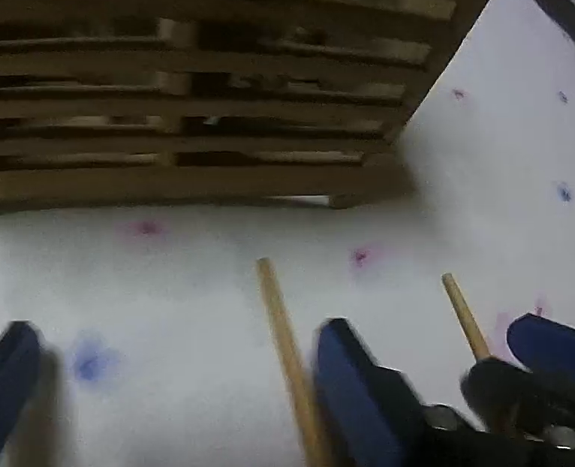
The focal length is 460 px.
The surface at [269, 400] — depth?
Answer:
roughly 13.4 cm
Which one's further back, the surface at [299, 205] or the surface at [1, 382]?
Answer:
the surface at [299, 205]
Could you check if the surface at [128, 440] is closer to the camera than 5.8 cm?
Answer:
no
